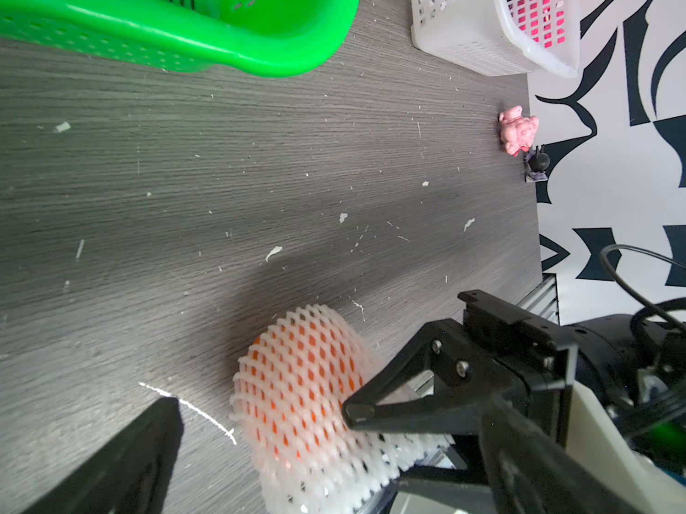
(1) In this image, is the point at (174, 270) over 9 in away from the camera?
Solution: no
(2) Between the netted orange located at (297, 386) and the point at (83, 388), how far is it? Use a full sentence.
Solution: The segment joining the point at (83, 388) and the netted orange located at (297, 386) has a length of 10.8 cm.
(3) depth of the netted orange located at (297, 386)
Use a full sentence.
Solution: Along the camera's viewing axis, the netted orange located at (297, 386) is 16.7 cm out.
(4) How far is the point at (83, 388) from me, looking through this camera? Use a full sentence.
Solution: Measured from the camera, the point at (83, 388) is 15.0 cm away.
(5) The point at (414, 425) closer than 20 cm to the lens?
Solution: yes
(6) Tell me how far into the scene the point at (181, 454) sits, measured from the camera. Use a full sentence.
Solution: From the lens, the point at (181, 454) is about 18.4 cm away.
